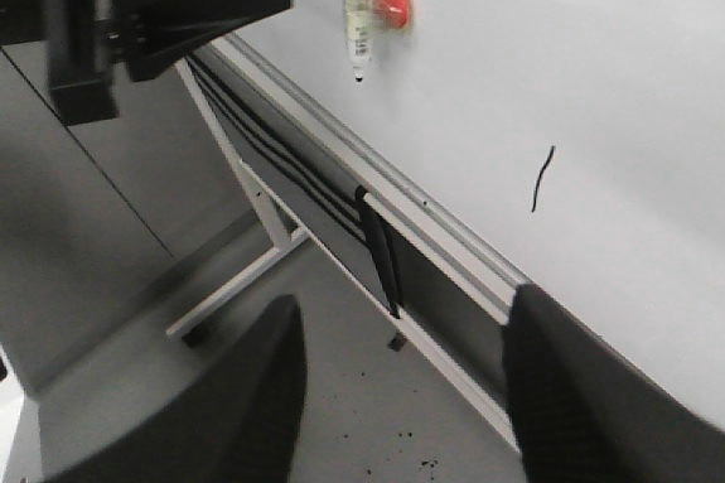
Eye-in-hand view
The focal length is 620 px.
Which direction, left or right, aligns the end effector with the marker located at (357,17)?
left
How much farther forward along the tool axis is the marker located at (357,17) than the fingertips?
22 cm
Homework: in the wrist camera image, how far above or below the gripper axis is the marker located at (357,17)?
3 cm up
